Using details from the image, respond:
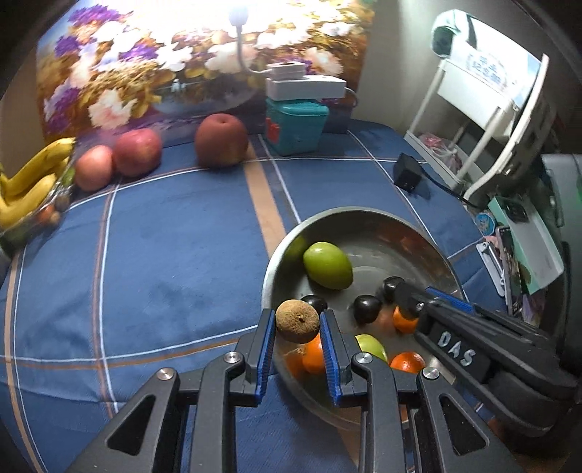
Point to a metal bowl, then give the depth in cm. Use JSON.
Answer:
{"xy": [349, 211], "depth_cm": 24.2}

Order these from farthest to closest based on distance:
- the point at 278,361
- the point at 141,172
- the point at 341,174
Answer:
the point at 341,174, the point at 141,172, the point at 278,361

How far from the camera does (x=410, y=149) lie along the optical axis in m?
0.460

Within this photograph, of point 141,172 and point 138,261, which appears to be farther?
point 141,172

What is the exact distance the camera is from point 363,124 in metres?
0.471

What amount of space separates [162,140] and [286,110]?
0.210 m

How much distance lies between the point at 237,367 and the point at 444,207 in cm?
44.0

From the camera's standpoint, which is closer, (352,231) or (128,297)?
(128,297)

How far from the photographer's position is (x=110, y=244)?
0.198m

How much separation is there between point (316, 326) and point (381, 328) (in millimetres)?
132

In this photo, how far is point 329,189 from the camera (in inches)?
11.87

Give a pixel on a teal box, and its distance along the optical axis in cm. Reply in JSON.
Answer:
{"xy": [295, 126], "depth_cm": 28.3}

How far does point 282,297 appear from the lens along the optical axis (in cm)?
19.5

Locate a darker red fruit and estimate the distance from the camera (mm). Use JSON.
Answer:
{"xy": [220, 140], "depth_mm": 246}

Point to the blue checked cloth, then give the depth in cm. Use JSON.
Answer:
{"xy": [164, 255], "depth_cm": 20.7}

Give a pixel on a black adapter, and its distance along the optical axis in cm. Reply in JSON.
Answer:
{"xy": [407, 177], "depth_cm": 32.5}

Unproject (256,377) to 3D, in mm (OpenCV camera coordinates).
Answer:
(-13, 43, 70)

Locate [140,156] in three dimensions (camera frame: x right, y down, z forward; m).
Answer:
(-0.210, -0.136, 0.229)

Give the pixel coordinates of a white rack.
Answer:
(484, 120)

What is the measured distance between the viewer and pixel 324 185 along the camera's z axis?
12.03 inches

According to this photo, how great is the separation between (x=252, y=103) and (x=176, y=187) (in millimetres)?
192

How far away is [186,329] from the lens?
0.580ft

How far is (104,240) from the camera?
0.198 m
